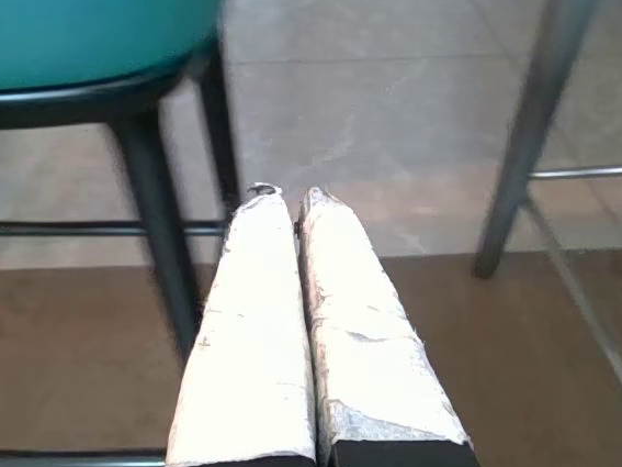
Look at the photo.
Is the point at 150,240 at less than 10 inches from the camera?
no

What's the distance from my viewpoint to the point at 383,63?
Estimated at 61.9 inches.

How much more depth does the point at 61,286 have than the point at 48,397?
By about 5.7 inches.

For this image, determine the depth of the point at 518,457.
Close to 34.4 inches.

